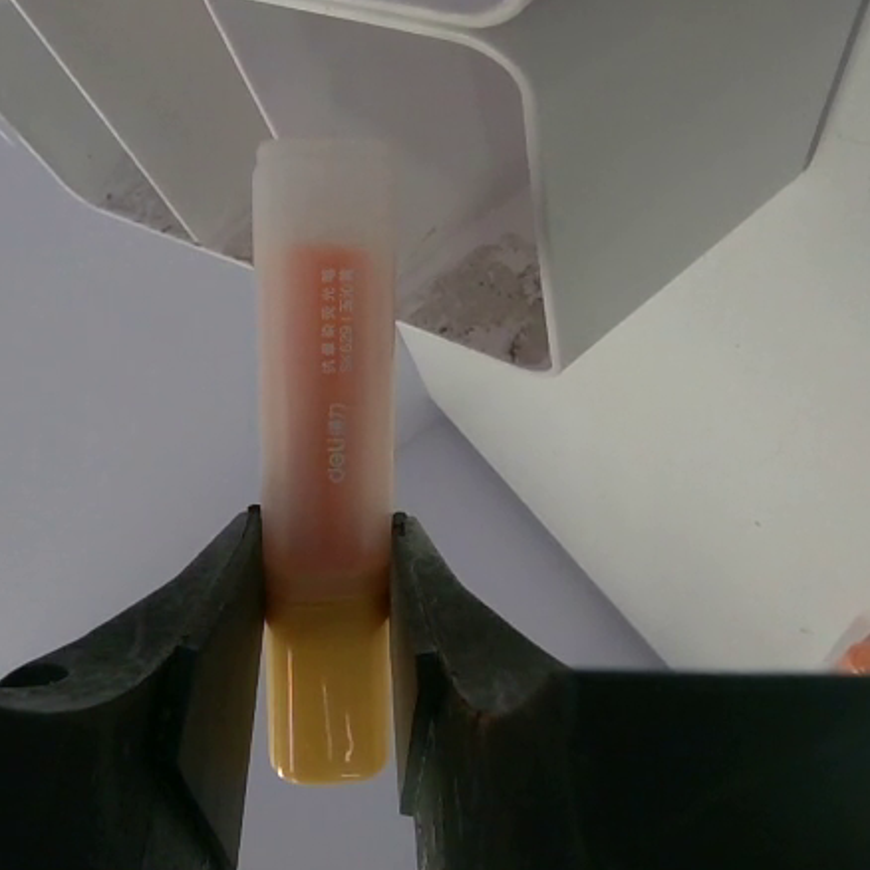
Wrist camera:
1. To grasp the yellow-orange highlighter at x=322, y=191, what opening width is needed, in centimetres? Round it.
~2 cm
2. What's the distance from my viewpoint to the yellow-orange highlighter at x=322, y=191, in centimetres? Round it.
~12 cm
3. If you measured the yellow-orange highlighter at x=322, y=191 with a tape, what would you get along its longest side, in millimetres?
~113 mm
